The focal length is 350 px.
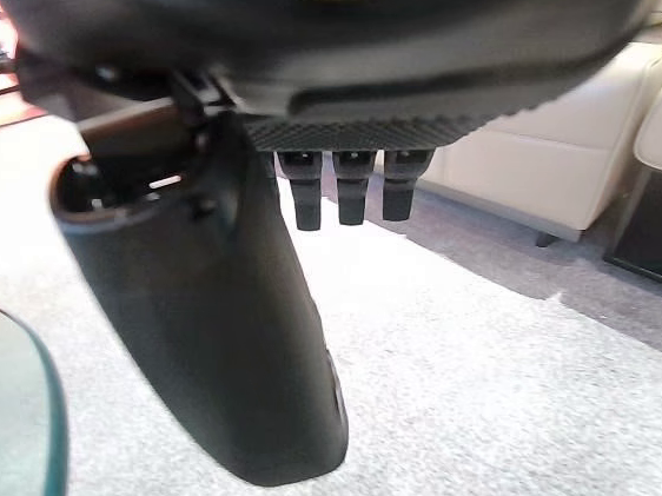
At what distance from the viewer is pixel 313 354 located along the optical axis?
71 millimetres

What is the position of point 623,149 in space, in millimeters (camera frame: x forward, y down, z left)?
(531, -146, -430)

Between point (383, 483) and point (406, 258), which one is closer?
point (383, 483)

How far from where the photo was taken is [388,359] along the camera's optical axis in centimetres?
55.6

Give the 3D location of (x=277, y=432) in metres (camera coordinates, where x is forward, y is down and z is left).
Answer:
(0.067, 0.035, 0.010)

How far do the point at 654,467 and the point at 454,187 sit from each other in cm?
53.7

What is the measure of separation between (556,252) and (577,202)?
150 mm

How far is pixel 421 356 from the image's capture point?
55.5 cm

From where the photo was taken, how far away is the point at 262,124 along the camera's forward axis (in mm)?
60

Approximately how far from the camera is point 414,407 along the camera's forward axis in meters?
0.492

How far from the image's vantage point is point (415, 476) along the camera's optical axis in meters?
0.422

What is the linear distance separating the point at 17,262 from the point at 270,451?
124.3 centimetres

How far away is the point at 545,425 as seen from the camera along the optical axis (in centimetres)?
44.8

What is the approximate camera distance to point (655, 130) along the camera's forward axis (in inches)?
19.56

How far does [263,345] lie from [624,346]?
0.648 meters

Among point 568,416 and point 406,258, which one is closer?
point 568,416

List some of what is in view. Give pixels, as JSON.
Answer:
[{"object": "pale sofa", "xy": [557, 153]}]

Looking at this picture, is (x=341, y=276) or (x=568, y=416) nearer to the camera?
(x=568, y=416)
